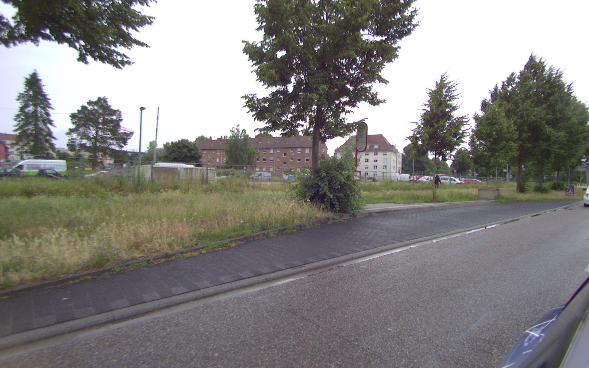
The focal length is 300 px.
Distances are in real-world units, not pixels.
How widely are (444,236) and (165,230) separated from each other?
6.99 meters

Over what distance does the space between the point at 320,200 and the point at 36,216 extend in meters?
7.85

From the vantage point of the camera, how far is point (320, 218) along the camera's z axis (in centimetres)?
910

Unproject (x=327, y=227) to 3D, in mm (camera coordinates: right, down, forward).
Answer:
(1020, 1245, 8391)

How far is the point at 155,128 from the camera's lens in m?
37.3

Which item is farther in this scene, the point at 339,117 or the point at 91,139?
the point at 91,139

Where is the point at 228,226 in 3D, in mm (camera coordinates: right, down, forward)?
(-1432, 1018, 7018)

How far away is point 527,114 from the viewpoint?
90.5ft

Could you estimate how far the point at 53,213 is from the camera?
7580mm

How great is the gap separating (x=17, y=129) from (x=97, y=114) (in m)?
13.2

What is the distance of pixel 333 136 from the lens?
1280 centimetres

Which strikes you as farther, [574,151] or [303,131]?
[574,151]

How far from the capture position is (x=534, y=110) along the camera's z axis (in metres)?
27.1

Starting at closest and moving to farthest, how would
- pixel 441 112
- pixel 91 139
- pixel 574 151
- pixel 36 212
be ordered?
pixel 36 212 → pixel 441 112 → pixel 574 151 → pixel 91 139

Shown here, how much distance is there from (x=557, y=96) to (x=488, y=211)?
2148cm

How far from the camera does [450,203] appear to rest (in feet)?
52.5

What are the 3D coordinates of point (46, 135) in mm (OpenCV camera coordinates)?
(-47051, -8313, 58673)

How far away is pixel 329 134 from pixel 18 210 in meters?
10.0

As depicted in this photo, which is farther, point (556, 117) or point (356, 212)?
point (556, 117)

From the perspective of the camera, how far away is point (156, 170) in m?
19.8

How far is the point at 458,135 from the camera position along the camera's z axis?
18.0 m

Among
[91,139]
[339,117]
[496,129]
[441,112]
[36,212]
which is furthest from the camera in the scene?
[91,139]

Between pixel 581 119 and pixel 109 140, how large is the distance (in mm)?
78849
